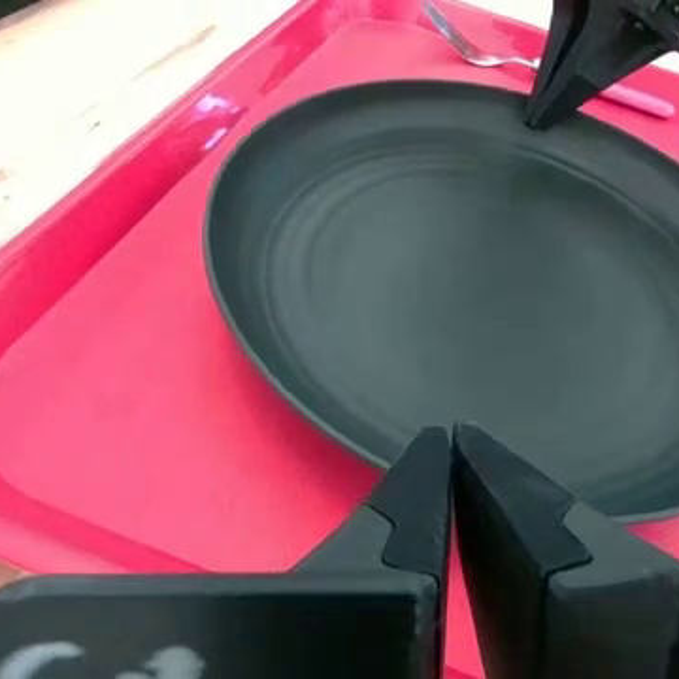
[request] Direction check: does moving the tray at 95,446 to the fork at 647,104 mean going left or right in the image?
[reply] right
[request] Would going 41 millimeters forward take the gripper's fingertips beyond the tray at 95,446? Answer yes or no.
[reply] no
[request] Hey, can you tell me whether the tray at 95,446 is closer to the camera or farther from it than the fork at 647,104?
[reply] closer
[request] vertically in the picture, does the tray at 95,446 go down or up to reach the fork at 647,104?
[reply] up
